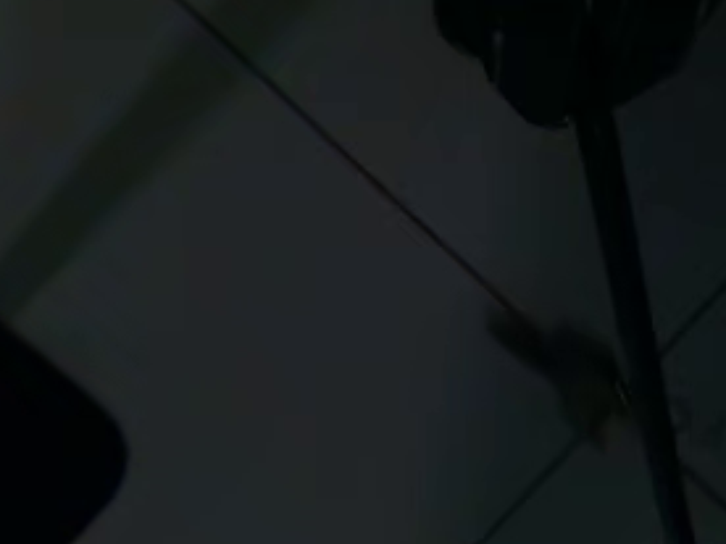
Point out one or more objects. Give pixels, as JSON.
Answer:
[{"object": "thin dark wire", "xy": [640, 366]}]

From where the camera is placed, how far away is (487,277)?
0.677 metres

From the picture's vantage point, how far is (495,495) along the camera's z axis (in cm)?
68.8

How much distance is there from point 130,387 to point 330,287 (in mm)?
138

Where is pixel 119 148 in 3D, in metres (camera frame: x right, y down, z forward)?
(-0.151, -0.079, 0.689)

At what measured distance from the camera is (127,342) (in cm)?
69.3

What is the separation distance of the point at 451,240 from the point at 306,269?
0.094m

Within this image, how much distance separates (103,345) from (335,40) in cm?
23.9

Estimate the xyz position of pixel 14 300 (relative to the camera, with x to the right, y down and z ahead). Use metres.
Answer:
(-0.215, 0.017, 0.696)

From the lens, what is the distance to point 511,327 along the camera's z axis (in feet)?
2.230

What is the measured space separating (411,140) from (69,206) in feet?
0.720

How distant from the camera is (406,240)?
0.688 m

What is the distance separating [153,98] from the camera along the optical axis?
681mm

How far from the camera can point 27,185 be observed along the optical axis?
697 millimetres

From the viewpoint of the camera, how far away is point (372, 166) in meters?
0.679
